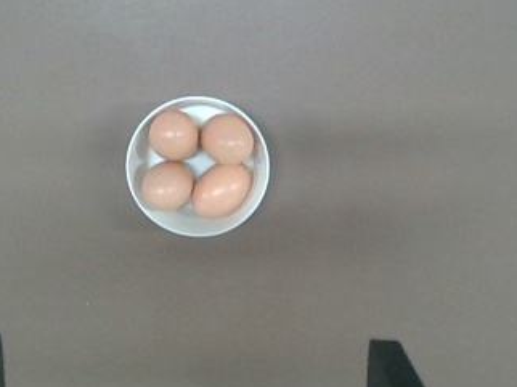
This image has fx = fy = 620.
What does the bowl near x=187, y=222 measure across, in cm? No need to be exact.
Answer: 12cm or so.
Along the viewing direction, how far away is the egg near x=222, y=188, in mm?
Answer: Maybe 501mm.
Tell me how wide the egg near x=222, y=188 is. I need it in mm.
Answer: It's about 46mm across.
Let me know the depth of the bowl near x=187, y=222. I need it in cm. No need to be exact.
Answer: I'd estimate 53cm.
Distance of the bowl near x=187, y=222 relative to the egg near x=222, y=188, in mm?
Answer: About 52mm.
